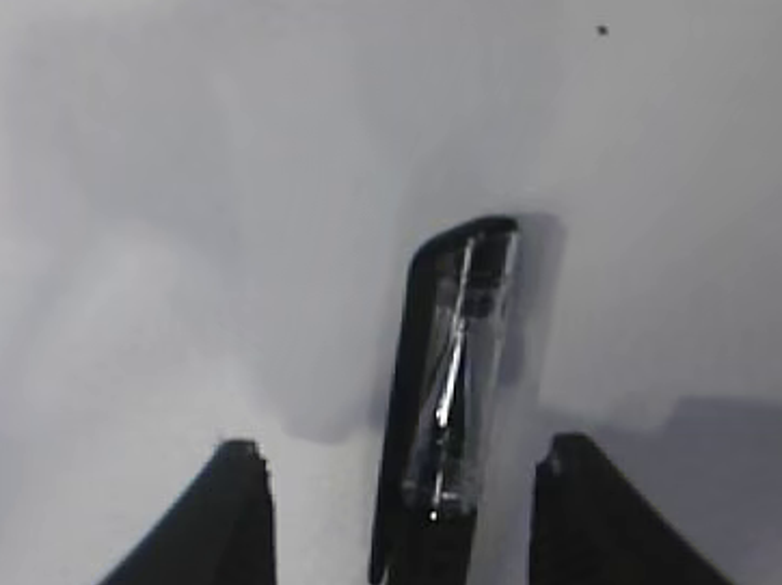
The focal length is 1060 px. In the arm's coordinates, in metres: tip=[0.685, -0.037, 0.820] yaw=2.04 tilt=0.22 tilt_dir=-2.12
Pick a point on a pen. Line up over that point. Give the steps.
Pen: at (441, 482)
Spot straight below the gripper: (408, 413)
Offset right in the image ≈ 0.004 m
Offset up in the image ≈ -0.009 m
Image right, in the arm's axes = (cos(yaw), sin(yaw)) = (cos(2.04), sin(2.04)) = (-0.452, 0.892)
Image up, in the arm's axes = (-sin(yaw), cos(yaw)) = (-0.892, -0.452)
Move = offset right · image right + offset up · image up = 0.004 · (-0.452, 0.892) + (-0.009) · (-0.892, -0.452) = (0.006, 0.008) m
Goal = tip + move = (0.685, -0.037) + (0.006, 0.008) = (0.691, -0.029) m
Length of the move = √(0.006² + 0.008²) = 0.010 m
Lined up already (within 0.02 m)? 0.010 < 0.02, so yes
